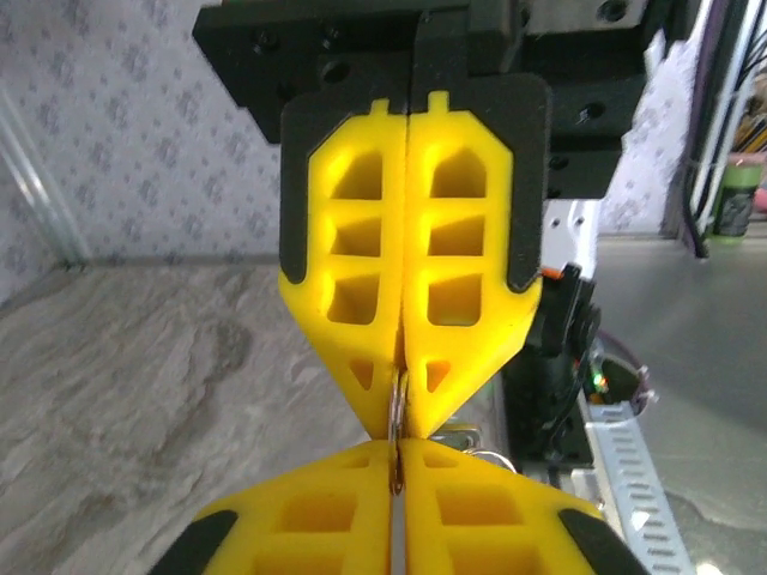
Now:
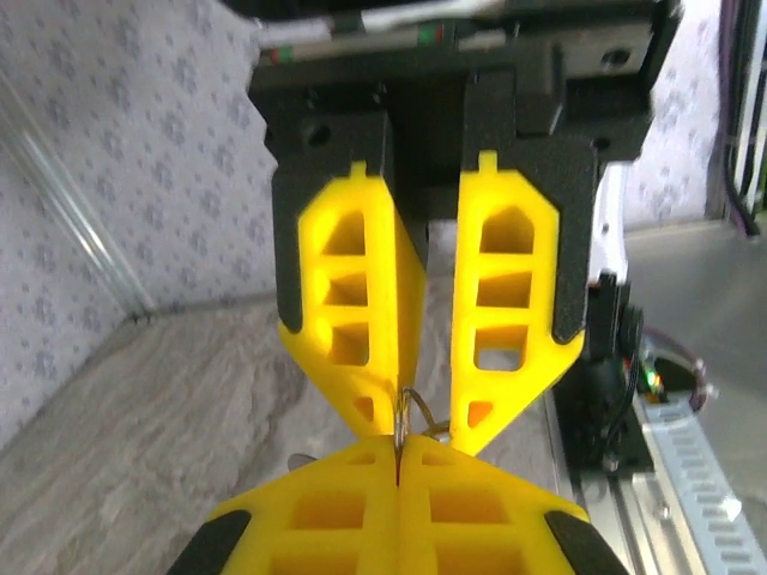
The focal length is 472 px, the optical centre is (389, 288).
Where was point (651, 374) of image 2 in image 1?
[598, 375]
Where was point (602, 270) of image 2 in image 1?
[568, 262]
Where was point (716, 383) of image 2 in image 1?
[657, 389]
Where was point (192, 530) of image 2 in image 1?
[110, 492]
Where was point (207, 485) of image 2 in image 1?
[130, 446]
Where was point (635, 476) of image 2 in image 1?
[575, 470]
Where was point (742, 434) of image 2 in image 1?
[676, 438]
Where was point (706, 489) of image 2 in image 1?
[639, 487]
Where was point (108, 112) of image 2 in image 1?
[62, 32]
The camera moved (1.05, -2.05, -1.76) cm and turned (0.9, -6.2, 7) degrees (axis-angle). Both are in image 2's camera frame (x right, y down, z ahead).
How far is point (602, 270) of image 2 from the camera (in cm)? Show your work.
In image 1: (568, 262)
Lens distortion: small
With the camera's turn undone = (568, 262) rotated by (-0.9, 6.2, -7) degrees = (624, 242)
Shift in y = 242 − 270 = -28 px
Pixels from centre = 242 − 288 = -46 px
Depth = (focal length × move down − pixels from centre × move ahead) / shift = (472 × (-2.05) − (-46) × (-1.76)) / (-28) = (-967.6 − 80.96) / (-28) = -1048.56 / (-28) = 37.4 cm
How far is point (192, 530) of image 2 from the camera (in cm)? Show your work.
In image 1: (110, 492)
Lens distortion: small
With the camera's turn undone = (110, 492) rotated by (-0.9, 6.2, -7) degrees = (199, 518)
Shift in y = 518 − 530 = -12 px
Pixels from centre = 518 − 288 = 230 px
Depth = (focal length × move down − pixels from centre × move ahead) / shift = (472 × (-2.05) − 230 × (-1.76)) / (-12) = (-967.6 − (-404.8)) / (-12) = -562.8 / (-12) = 46.9 cm
